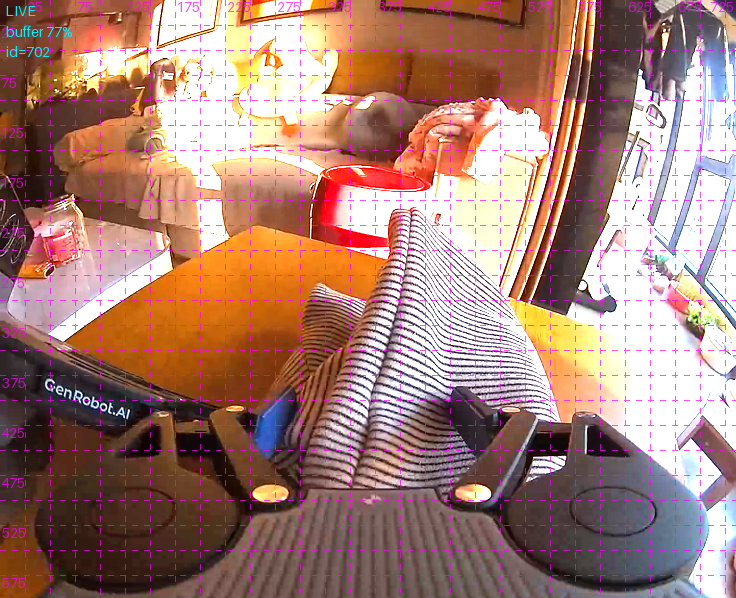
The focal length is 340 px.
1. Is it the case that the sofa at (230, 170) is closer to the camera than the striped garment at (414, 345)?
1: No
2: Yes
1
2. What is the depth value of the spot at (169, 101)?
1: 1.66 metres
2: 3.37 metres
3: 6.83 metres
1
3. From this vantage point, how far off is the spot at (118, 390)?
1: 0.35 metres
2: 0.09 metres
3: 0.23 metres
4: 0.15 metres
2
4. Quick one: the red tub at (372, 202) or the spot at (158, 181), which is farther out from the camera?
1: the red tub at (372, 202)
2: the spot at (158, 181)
2
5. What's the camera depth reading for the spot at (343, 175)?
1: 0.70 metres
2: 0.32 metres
1
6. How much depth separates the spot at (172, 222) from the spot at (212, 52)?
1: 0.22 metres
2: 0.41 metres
2
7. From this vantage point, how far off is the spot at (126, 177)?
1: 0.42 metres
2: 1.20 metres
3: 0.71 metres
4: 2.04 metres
2
